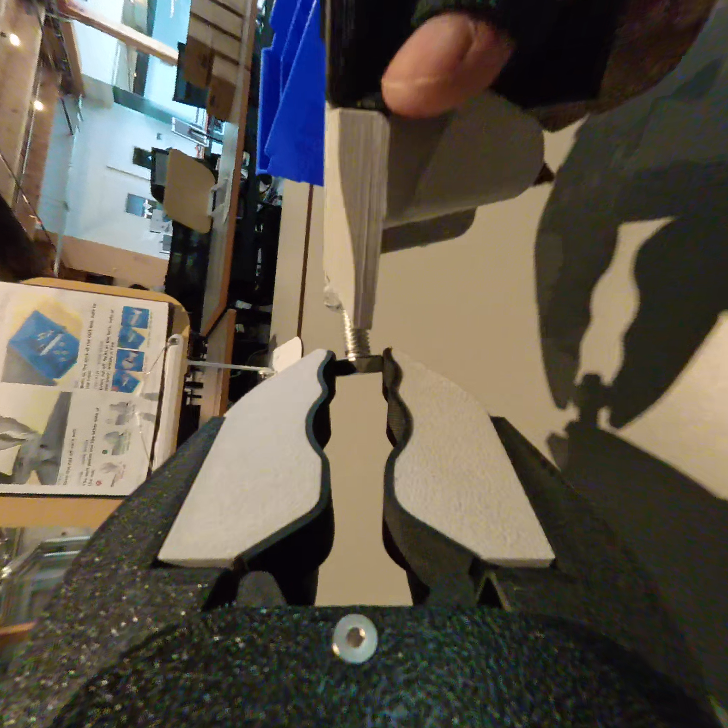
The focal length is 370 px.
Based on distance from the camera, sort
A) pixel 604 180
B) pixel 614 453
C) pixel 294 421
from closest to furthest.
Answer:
pixel 294 421, pixel 614 453, pixel 604 180

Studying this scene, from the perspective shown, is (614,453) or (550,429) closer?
(614,453)

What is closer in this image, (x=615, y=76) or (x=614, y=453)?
(x=615, y=76)

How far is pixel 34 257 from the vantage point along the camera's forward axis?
4799mm

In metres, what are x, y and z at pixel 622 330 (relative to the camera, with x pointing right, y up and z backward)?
(0.114, 0.014, -0.167)

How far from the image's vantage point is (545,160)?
21.7cm

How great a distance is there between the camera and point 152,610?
0.175 feet

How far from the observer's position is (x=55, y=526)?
48.3 cm

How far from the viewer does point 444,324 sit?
0.27 meters

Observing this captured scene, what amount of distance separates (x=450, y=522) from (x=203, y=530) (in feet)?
0.15

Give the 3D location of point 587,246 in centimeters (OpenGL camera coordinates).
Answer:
(10.9, 5.7, -18.8)

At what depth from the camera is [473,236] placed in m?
0.26

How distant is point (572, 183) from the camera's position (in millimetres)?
200

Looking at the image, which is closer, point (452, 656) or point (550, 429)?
point (452, 656)

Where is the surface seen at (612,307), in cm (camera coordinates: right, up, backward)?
(11.3, 2.5, -17.2)

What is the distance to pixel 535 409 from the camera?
0.20 metres

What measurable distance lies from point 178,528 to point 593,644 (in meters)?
0.07

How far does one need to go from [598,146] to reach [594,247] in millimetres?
51

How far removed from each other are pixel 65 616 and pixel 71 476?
0.58 m

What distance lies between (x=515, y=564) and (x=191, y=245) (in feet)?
8.59

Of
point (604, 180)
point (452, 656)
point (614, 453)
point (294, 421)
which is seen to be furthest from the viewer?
point (604, 180)

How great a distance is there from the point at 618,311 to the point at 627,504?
83 mm

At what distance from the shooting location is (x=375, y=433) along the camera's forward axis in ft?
1.08
